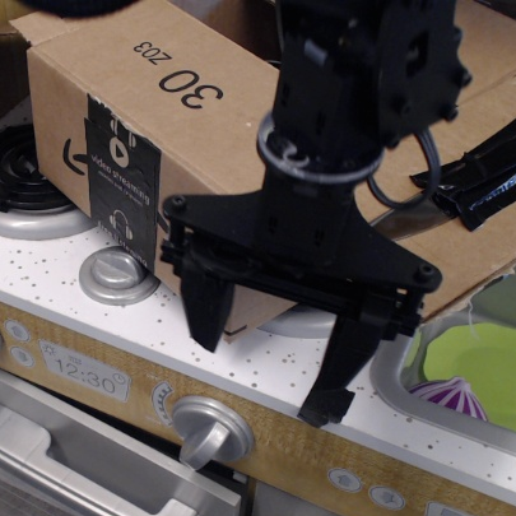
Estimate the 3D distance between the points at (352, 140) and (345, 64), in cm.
2.6
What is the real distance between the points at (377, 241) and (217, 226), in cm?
5.8
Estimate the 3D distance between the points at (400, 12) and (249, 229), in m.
0.106
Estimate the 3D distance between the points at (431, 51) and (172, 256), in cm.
12.7
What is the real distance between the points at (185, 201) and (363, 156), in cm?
7.4
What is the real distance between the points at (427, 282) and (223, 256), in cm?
7.5
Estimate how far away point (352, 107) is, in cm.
21.7
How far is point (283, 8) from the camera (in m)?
0.224
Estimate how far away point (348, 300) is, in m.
0.285
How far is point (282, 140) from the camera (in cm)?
24.2
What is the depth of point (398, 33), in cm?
19.3
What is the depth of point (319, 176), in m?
0.231
